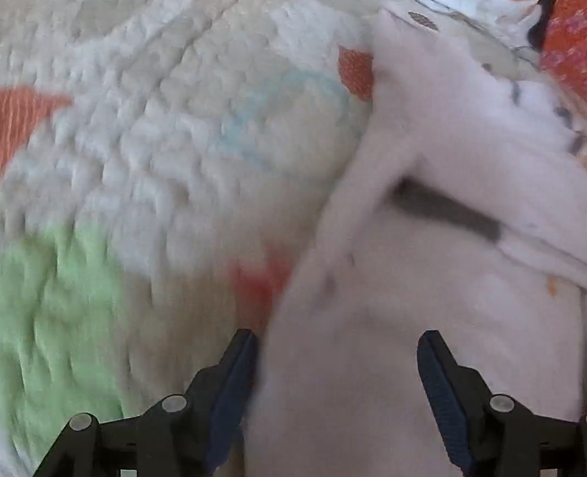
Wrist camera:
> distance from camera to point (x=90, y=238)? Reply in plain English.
From where the picture was taken, point (x=90, y=238) is about 12.2 cm away.
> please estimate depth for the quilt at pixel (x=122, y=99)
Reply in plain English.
Along the camera's viewing axis, the quilt at pixel (x=122, y=99) is 15.5 cm out.
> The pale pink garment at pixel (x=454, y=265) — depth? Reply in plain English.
In camera coordinates, the pale pink garment at pixel (x=454, y=265) has a depth of 16.7 cm.
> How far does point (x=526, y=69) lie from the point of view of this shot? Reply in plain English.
The estimated depth of point (x=526, y=69) from the camera is 32.8 cm.
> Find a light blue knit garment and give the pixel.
I can't tell, because I don't see any light blue knit garment.
